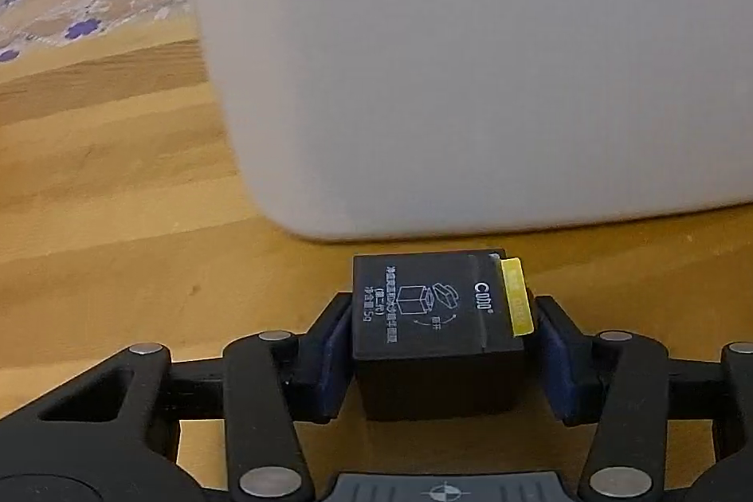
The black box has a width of 3.5 cm.
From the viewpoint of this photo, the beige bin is 12.4 cm away.
